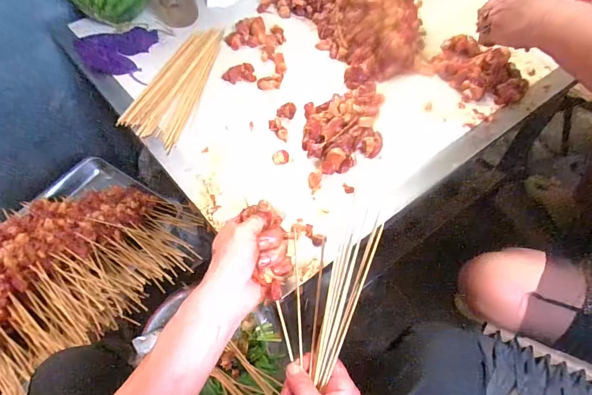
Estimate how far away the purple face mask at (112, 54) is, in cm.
69.2
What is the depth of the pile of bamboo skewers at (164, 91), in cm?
63.3
